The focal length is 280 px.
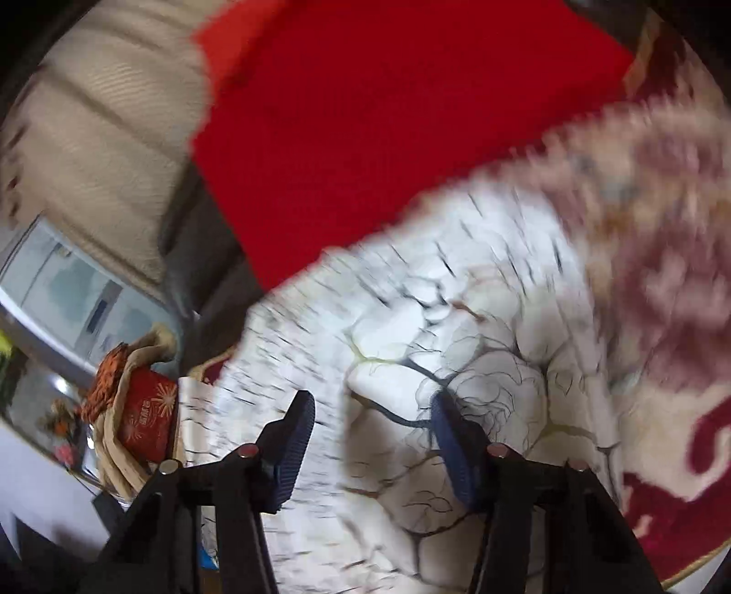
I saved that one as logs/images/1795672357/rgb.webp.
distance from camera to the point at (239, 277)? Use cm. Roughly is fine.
64 centimetres
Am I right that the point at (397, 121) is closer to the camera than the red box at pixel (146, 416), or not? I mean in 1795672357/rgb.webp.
yes
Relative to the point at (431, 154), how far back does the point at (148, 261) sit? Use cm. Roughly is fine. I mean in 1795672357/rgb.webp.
67 centimetres
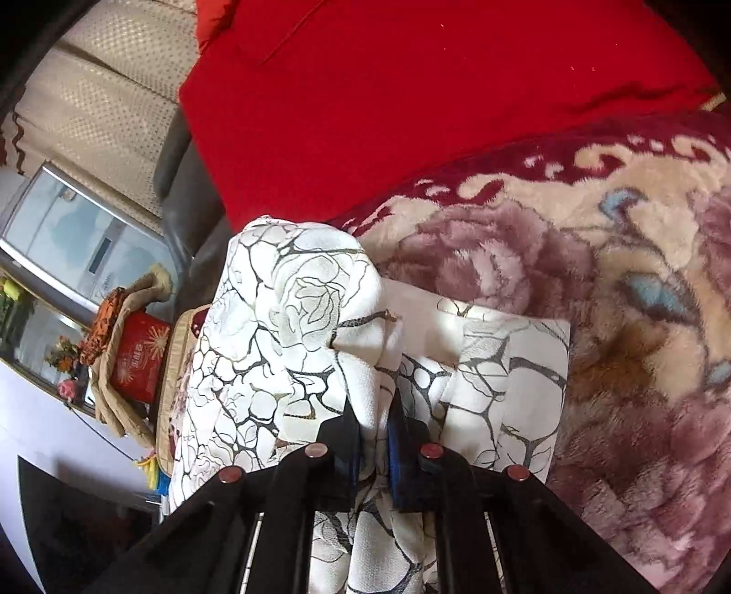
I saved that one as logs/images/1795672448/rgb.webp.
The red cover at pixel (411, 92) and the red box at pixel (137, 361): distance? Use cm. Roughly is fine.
111 centimetres
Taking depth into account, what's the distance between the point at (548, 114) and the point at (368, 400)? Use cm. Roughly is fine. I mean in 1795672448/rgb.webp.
27 centimetres
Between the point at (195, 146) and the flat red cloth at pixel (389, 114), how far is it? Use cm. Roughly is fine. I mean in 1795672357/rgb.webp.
53 centimetres
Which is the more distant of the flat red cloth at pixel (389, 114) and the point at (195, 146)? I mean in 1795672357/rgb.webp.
the point at (195, 146)
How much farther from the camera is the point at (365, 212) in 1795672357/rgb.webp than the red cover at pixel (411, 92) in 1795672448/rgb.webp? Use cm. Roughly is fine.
18 centimetres
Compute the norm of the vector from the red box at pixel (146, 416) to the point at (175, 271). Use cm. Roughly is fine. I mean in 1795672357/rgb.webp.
52 centimetres
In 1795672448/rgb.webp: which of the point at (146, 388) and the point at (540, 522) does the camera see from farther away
the point at (146, 388)
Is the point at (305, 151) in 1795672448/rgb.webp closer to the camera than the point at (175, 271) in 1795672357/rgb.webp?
yes
